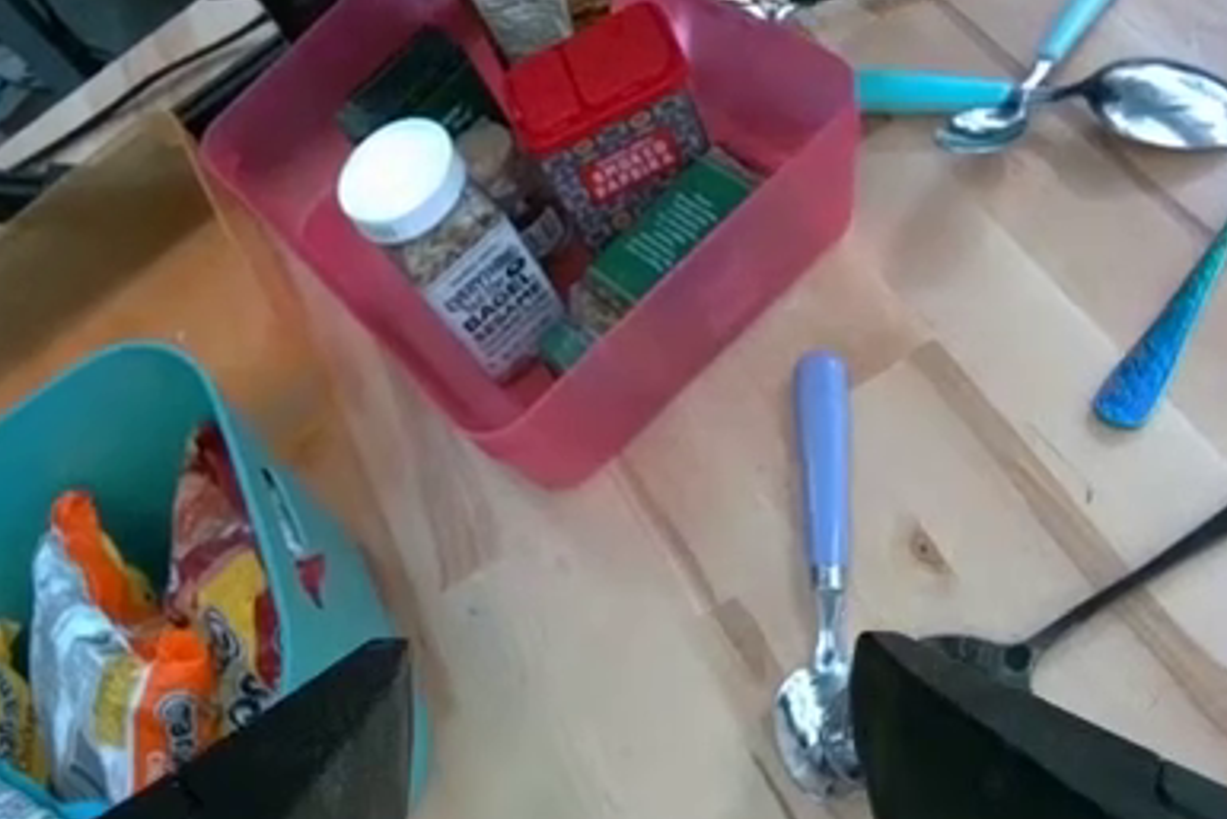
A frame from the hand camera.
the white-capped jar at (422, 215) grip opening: 3.9 centimetres.
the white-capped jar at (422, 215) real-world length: 9.8 centimetres.
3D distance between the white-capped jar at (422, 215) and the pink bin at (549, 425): 8.3 centimetres.
